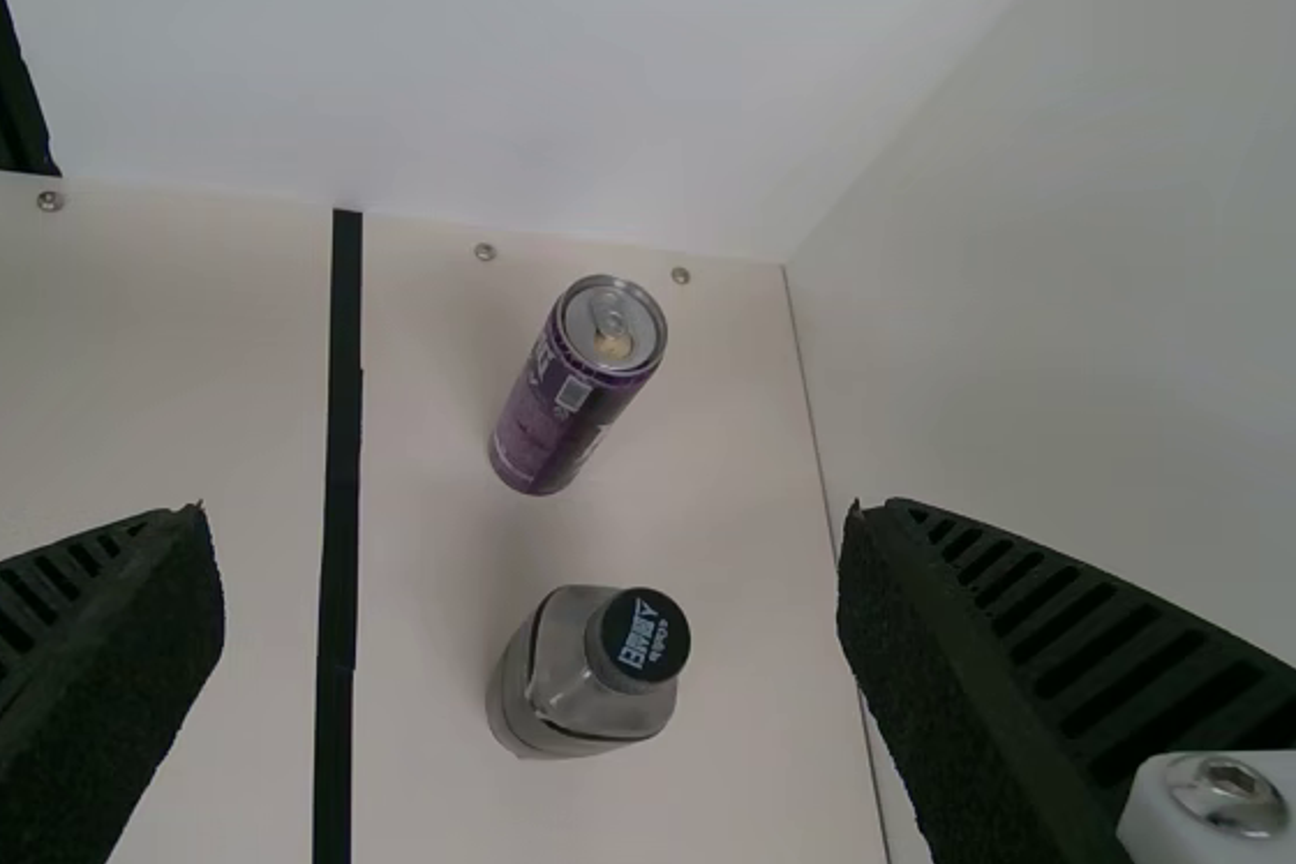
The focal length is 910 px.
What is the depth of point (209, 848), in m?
0.423
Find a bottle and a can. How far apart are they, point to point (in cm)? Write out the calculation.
Bottle: pixel (590, 666), depth ≈ 35.7 cm
Can: pixel (601, 343), depth ≈ 42.0 cm
Difference across the image ≈ 13.6 cm
Depth difference = 42.0 - 35.7 = 6.3 cm
Straight-line distance = √(difference across the image² + depth difference²) = √(13.6² + 6.3²) = 15.0 cm
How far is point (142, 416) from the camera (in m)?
0.491
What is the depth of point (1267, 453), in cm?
34.3
